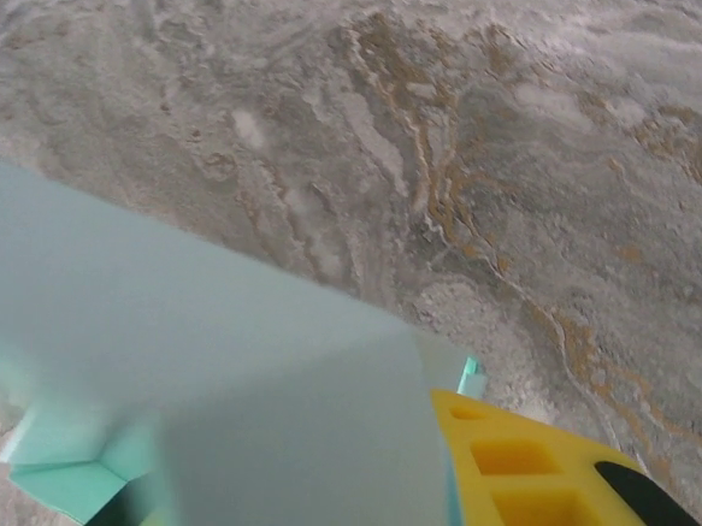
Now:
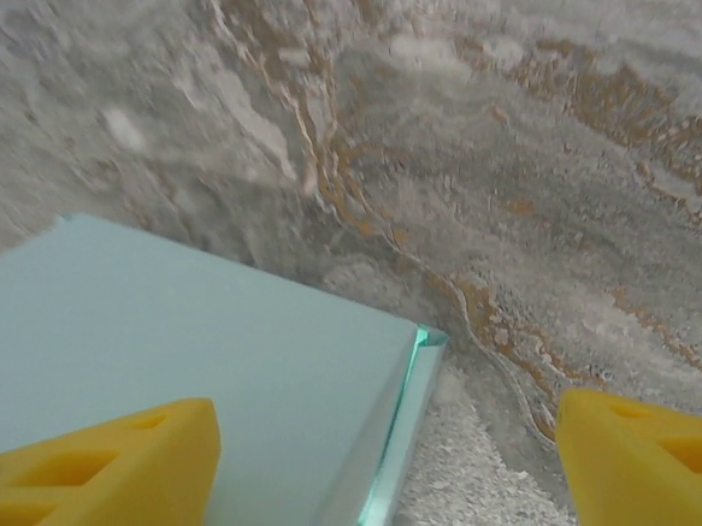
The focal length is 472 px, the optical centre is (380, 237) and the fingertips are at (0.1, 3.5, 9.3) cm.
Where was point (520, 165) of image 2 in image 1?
[633, 215]
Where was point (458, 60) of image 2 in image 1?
[579, 113]
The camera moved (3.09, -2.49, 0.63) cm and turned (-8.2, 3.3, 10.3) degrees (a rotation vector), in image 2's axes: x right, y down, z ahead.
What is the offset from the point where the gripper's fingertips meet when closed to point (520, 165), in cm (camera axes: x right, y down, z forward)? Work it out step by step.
Match in image 1: (633, 215)
Lens distortion: small
Without the rotation = (633, 215) rotated by (8.2, -3.3, -10.3) degrees = (591, 106)
Disparity in x = 591 - 520 = 71 px
Pixels from centre = 591 - 380 = 211 px
Depth = (focal length * move right - pixels from centre * move ahead) / disparity = (472 * 3.09 - 211 * 0.63) / 71 = (1458.48 - 132.93) / 71 = 1325.55 / 71 = 18.7 cm
Right of the camera = (x - centre x) * depth / focal length = (520 - 380) * 18.7 / 472 = 5.5 cm
Down from the camera = (y - centre y) * depth / focal length = (165 - 237) * 18.7 / 472 = -2.9 cm
From the fingertips = (right, down, depth) - fingertips = (5.5, -2.9, 18.7) - (0.1, 3.5, 9.3) = (5.4, -6.4, 9.4) cm
Between the fingers? no
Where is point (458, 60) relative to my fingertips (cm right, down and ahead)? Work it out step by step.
Match in image 1: (579, 113)
Lens distortion: small
Without the rotation = (579, 113) rotated by (8.2, -3.3, -10.3) degrees = (526, 8)
Disparity in x = 526 - 458 = 68 px
Pixels from centre = 526 - 380 = 146 px
Depth = (focal length * move right - pixels from centre * move ahead) / disparity = (472 * 3.09 - 146 * 0.63) / 68 = (1458.48 - 91.98) / 68 = 1366.5 / 68 = 20.1 cm
Right of the camera = (x - centre x) * depth / focal length = (458 - 380) * 20.1 / 472 = 3.3 cm
Down from the camera = (y - centre y) * depth / focal length = (60 - 237) * 20.1 / 472 = -7.5 cm
From the fingertips = (right, down, depth) - fingertips = (3.3, -7.5, 20.1) - (0.1, 3.5, 9.3) = (3.2, -11.0, 10.8) cm
Between the fingers? no
